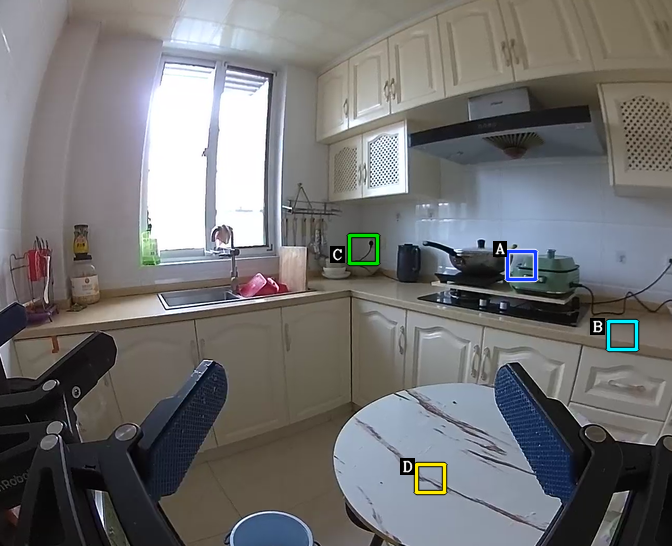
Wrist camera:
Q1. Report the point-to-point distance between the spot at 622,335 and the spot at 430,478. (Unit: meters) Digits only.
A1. 0.90

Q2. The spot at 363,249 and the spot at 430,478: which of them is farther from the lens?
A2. spot at 363,249

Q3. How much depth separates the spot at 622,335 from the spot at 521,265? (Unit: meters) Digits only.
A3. 0.37

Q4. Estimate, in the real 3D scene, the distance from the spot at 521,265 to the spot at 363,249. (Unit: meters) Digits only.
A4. 1.52

